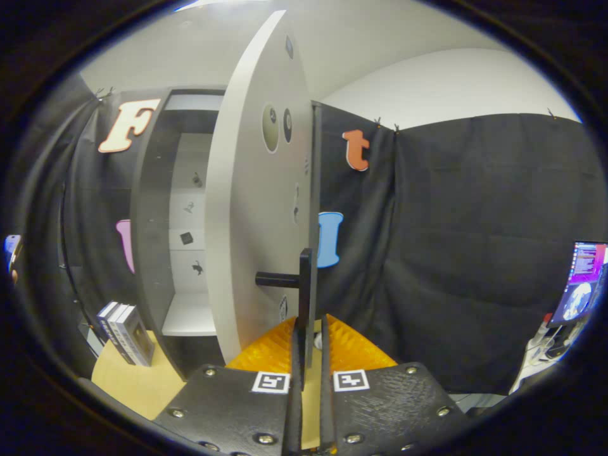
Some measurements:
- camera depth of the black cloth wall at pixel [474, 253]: 71 cm
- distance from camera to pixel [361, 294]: 114 cm
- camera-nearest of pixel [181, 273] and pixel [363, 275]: pixel [181, 273]
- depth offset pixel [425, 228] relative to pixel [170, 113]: 60 cm
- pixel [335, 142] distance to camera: 104 cm
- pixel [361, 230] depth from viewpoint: 111 cm
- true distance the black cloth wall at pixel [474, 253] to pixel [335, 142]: 96 cm
